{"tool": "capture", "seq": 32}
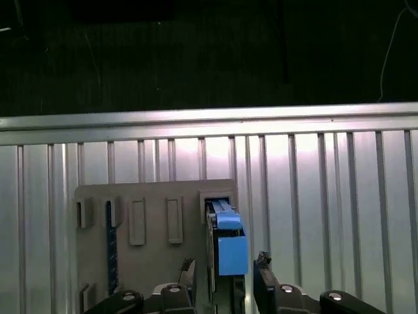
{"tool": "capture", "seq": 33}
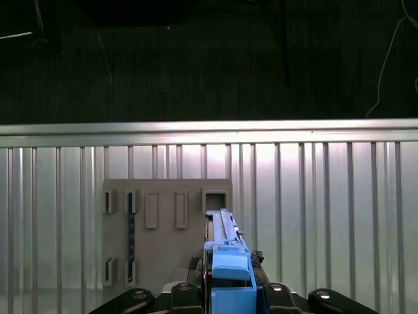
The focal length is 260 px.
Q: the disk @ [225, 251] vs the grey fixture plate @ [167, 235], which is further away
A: grey fixture plate
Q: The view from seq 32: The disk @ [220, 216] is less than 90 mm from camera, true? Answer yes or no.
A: no
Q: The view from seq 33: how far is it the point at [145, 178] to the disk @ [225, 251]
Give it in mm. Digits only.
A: 298
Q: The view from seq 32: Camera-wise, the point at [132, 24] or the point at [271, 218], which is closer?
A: point at [271, 218]
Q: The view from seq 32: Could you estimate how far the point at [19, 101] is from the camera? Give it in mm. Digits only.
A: 1131
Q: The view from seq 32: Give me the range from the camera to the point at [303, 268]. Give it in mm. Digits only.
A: 336
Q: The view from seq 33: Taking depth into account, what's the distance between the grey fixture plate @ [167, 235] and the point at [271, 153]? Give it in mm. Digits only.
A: 211
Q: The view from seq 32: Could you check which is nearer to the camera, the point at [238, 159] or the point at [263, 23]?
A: point at [238, 159]
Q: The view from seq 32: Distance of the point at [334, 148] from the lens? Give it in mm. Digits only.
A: 343
